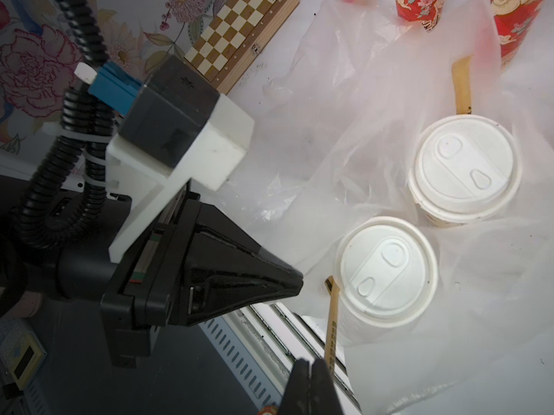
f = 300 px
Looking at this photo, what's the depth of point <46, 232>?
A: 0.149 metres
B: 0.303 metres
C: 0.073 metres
A: 0.149 metres
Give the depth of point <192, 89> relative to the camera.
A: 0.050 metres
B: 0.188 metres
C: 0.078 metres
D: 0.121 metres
D: 0.121 metres
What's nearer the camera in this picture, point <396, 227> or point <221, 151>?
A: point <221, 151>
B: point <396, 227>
A: point <221, 151>
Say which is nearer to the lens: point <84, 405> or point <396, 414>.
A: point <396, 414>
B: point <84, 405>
A: point <396, 414>
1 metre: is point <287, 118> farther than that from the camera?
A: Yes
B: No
B: No
